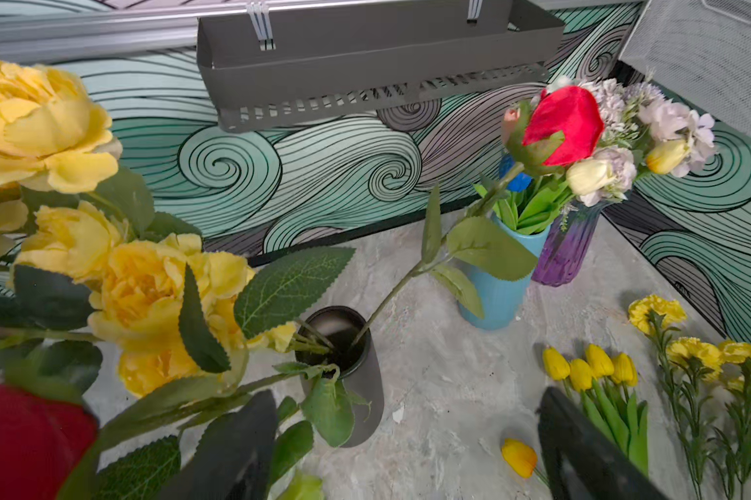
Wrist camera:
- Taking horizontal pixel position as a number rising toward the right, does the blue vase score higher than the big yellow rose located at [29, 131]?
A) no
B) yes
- B) yes
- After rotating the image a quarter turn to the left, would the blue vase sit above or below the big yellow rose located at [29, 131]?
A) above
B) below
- A) above
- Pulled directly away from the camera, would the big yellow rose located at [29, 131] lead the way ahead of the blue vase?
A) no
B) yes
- A) no
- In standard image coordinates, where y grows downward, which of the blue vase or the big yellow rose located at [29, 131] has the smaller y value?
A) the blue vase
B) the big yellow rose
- B) the big yellow rose
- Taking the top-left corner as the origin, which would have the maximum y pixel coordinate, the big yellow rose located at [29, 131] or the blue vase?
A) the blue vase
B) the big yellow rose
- A) the blue vase
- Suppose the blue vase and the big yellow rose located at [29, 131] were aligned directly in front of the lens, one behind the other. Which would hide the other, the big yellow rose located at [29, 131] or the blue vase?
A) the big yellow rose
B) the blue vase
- A) the big yellow rose
